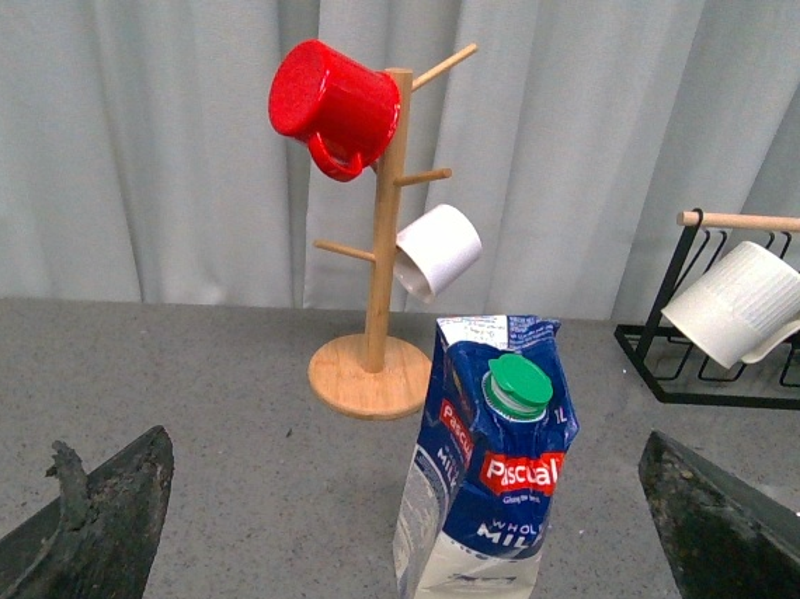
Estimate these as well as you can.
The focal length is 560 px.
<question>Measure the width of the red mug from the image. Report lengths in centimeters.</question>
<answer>9.4 centimetres</answer>
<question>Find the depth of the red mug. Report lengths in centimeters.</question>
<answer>37.0 centimetres</answer>
